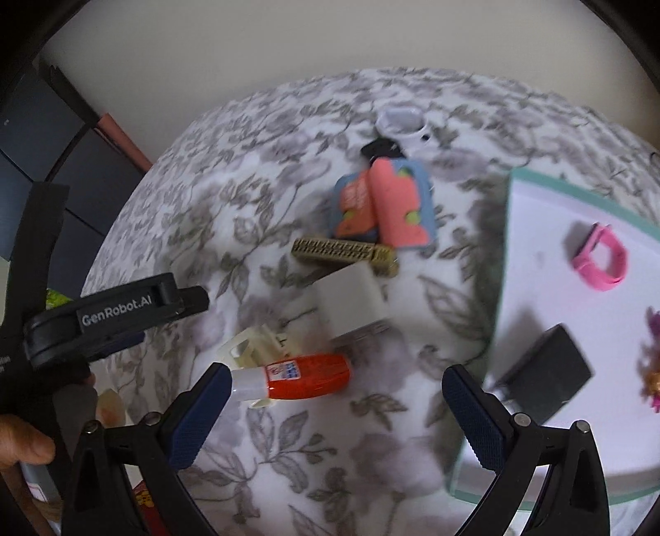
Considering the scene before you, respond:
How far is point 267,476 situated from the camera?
0.149 m

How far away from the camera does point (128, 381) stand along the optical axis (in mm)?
239

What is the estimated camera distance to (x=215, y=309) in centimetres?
22.6

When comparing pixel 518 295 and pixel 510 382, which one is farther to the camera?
pixel 518 295

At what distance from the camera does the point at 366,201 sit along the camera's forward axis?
18.8cm

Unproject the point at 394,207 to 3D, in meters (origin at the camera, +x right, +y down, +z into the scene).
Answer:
(0.042, -0.058, 0.167)

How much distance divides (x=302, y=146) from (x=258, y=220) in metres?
0.123

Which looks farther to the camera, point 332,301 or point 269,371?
point 332,301

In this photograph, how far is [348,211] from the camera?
0.638ft

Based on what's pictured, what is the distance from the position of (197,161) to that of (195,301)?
407mm

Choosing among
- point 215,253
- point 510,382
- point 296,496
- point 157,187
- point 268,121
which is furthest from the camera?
point 157,187

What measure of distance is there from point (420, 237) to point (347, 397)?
0.119m

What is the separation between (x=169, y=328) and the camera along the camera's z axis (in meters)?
0.242

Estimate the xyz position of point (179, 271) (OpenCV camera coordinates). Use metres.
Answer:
(-0.192, -0.024, 0.272)

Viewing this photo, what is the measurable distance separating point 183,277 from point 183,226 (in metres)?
0.096

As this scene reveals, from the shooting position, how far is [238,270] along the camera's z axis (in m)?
0.235

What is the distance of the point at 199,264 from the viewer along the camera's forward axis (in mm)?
262

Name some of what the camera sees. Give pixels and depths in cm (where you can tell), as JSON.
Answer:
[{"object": "white block", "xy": [350, 303], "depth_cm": 15.6}, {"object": "cream plastic clip", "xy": [251, 344], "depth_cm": 17.0}, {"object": "teal-rimmed white tray", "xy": [532, 182], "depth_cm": 14.8}, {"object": "pink band", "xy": [602, 258]}, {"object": "black clip", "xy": [381, 149], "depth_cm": 19.3}, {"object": "white ring", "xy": [402, 122]}]
